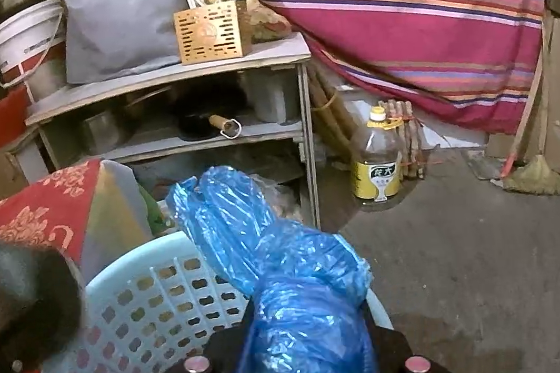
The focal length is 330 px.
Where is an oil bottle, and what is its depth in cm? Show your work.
Position in the image: (378, 150)
Edge pixels: (377, 105), (379, 204)
Size in pixels = sqrt((379 - 377)^2 + (204 - 105)^2) = 99 px
True size: about 31.3 cm
Distance from the camera = focal length * true size / size in pixels = 330 * 31.3 / 99 = 104.3 cm
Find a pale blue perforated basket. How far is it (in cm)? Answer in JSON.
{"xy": [156, 304], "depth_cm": 27.2}
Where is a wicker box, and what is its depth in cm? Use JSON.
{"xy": [215, 31], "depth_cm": 58.7}
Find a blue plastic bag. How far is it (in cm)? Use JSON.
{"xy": [305, 281], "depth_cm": 10.9}
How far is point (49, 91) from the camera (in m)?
0.751
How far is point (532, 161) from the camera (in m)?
1.074
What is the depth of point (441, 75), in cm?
100.3
